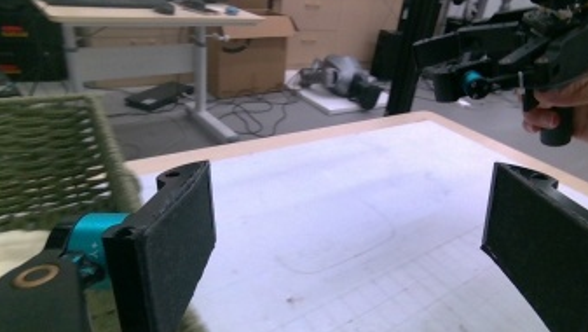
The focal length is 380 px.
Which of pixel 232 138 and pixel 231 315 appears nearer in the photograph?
pixel 231 315

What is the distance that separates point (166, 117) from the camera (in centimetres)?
220.1

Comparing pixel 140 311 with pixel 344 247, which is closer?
pixel 140 311

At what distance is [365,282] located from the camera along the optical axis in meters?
0.346

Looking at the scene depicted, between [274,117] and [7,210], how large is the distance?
6.753 feet

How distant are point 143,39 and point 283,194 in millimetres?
2153

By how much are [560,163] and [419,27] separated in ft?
5.119

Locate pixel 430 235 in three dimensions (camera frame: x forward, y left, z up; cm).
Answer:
(41.8, -15.3, -7.7)

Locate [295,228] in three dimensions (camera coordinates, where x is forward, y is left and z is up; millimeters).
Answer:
(406, -2, -66)

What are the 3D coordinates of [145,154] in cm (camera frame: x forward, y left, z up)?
(181.8, 69.6, 5.3)

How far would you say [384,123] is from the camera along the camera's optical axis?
740mm

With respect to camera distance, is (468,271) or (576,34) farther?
(468,271)

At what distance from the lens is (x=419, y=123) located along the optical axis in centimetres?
73.0

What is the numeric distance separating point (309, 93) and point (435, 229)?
238.5 centimetres

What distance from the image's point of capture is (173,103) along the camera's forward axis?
7.759 ft

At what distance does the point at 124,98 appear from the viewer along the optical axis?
2.376m

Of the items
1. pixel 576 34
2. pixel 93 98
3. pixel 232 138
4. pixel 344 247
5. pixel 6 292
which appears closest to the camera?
pixel 6 292

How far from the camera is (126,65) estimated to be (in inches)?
71.76

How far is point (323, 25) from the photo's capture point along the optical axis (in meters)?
3.118

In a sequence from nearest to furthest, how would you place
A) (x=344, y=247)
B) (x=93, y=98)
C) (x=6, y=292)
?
1. (x=6, y=292)
2. (x=93, y=98)
3. (x=344, y=247)

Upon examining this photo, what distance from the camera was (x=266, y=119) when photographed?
232.9 cm

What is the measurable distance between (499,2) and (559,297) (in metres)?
4.123

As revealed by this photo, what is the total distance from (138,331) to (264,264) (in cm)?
29.0
